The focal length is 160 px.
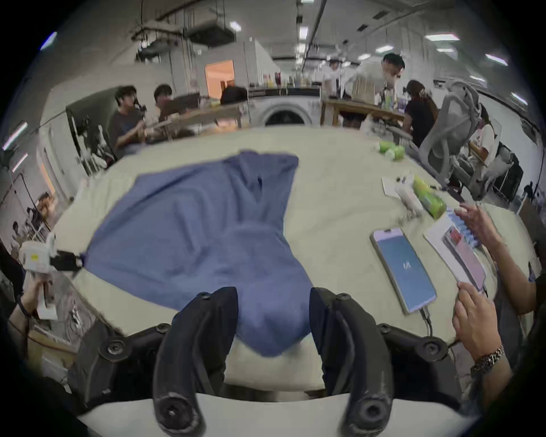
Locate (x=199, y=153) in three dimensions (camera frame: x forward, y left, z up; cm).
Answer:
(53.6, 27.6, 24.5)

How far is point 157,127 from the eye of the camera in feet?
3.96

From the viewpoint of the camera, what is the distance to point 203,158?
49.6 cm

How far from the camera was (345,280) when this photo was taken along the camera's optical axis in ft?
0.64

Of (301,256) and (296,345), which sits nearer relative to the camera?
(296,345)

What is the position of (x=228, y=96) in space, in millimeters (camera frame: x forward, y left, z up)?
(1009, 354, 971)

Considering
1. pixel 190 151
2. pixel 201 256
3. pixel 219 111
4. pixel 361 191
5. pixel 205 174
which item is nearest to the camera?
pixel 201 256

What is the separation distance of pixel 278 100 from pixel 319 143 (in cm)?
81.9

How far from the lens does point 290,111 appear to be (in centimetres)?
112.8

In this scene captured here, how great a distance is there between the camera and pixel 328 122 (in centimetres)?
115.4

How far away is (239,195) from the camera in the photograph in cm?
30.7

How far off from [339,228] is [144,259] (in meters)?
0.34

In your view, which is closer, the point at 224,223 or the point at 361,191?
the point at 224,223

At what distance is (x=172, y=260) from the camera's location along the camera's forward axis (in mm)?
215

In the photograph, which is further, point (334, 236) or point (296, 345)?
point (334, 236)

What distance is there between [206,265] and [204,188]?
0.20 meters

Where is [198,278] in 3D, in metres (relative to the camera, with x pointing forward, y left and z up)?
(0.193, 0.100, -0.080)

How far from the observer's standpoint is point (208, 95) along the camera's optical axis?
3.606ft

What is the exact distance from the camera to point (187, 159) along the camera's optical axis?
505mm

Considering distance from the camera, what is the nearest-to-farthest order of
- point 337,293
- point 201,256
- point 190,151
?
point 337,293 < point 201,256 < point 190,151

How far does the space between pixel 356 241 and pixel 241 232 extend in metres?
0.18

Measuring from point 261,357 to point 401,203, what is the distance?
40.0 cm

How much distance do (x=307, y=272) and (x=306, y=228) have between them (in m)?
0.08
